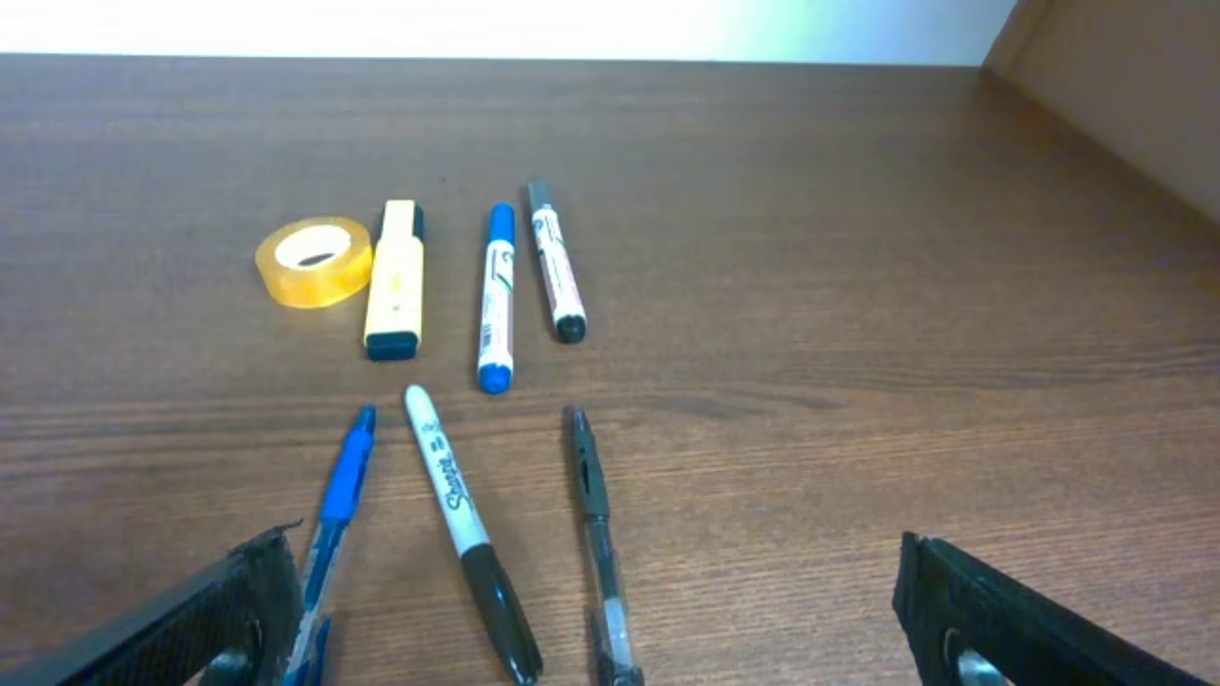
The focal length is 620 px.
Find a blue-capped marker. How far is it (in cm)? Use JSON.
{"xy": [498, 275], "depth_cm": 32.6}
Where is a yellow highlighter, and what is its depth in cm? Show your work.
Location: (395, 288)
Edges: (372, 279), (422, 281)
Span in pixels = sqrt((422 - 372)^2 + (281 - 279)^2) = 50 px
Actual span: about 2.5 cm
Depth = focal length * actual span / span in pixels = 620 * 2.5 / 50 = 31.0 cm
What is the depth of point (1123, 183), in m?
0.487
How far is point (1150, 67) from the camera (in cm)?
49.8
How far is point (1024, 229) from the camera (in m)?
0.428
